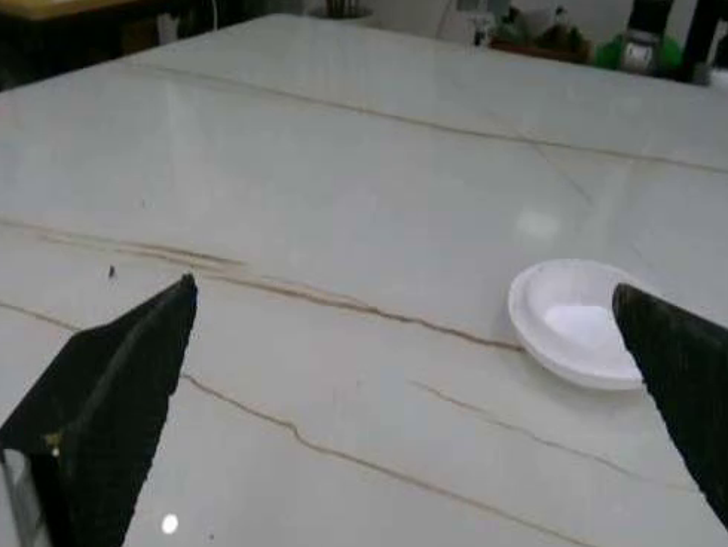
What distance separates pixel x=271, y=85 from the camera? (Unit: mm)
669
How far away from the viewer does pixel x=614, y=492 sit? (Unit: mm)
223
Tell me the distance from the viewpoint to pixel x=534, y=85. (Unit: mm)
654
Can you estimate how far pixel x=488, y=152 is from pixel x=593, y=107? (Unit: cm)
18.9
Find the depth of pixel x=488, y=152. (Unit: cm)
49.9
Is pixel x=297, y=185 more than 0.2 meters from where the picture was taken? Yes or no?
yes
